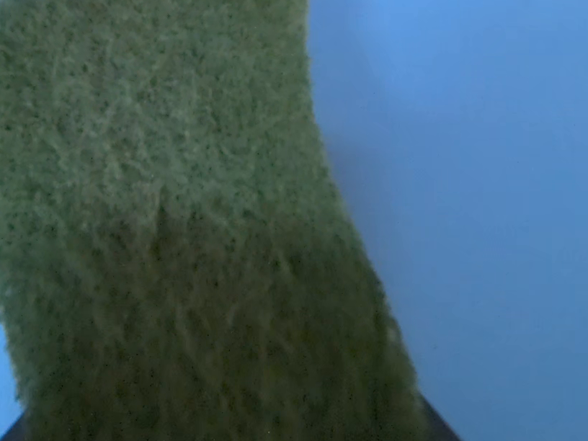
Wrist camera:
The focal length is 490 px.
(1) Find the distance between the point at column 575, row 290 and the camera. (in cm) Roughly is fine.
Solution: 12 cm.
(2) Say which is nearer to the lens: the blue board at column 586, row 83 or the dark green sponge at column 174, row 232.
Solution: That would be the dark green sponge.
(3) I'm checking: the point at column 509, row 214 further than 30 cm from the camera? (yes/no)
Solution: No.
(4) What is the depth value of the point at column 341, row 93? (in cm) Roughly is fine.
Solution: Roughly 12 cm from the viewpoint.
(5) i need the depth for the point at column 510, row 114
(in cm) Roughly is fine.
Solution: That's 12 cm.
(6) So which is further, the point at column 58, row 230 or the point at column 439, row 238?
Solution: The point at column 439, row 238.
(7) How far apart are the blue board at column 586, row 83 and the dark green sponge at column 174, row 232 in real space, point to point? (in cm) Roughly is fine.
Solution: Roughly 11 cm.
